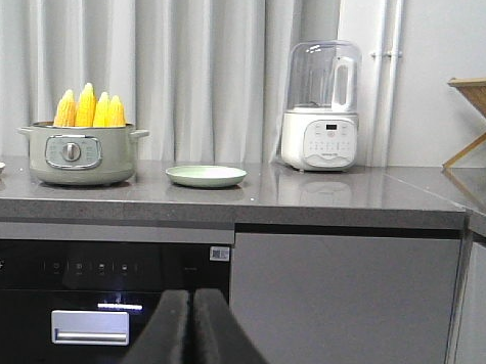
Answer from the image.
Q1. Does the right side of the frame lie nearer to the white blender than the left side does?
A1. yes

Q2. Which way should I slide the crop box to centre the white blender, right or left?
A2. right

